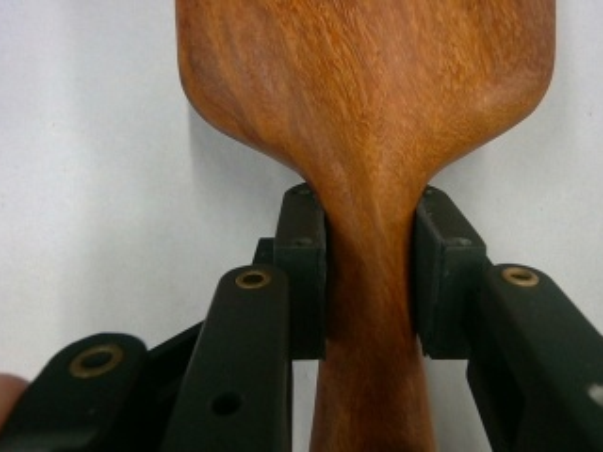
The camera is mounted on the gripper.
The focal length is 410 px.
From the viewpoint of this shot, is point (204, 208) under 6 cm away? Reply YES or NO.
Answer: NO
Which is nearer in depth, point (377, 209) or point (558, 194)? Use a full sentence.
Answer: For point (377, 209) versus point (558, 194), closer to the camera is point (377, 209).
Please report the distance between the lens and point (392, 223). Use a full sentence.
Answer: The camera is separated from point (392, 223) by 8.6 cm.
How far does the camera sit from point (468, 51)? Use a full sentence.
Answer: Seen from the camera, point (468, 51) lies at a depth of 8.4 cm.
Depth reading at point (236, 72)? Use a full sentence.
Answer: Looking through the camera, point (236, 72) is about 9.0 cm away.
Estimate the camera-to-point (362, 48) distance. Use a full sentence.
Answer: The depth of point (362, 48) is 8.2 cm.
